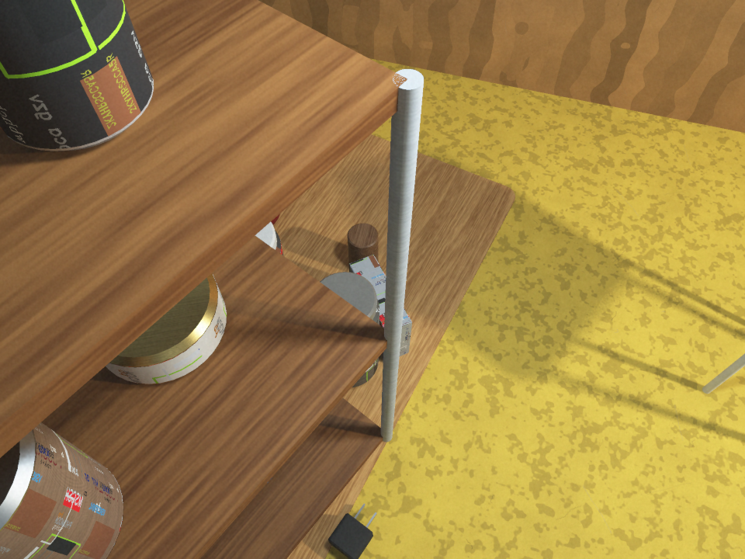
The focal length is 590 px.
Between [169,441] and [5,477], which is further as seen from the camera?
[169,441]

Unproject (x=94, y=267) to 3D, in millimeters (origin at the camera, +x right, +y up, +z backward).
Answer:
(-81, 4, -173)

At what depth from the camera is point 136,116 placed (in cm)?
19.9

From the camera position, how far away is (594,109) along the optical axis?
0.82m

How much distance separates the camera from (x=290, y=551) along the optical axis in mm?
512

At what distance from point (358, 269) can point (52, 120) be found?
16.68 inches

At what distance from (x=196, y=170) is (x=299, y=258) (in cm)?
49.3

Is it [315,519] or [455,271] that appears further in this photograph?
[455,271]

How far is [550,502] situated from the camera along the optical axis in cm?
54.2

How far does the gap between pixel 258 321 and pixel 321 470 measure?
0.21 meters

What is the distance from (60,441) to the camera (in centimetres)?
27.8

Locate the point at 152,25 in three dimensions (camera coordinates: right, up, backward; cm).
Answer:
(-8.7, 10.1, -23.5)

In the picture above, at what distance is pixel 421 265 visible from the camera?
0.68 meters

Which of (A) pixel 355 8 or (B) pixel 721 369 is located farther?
(A) pixel 355 8

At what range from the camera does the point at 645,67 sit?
0.76m

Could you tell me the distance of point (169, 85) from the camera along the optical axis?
216 mm

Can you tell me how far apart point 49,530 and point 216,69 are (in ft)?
0.68
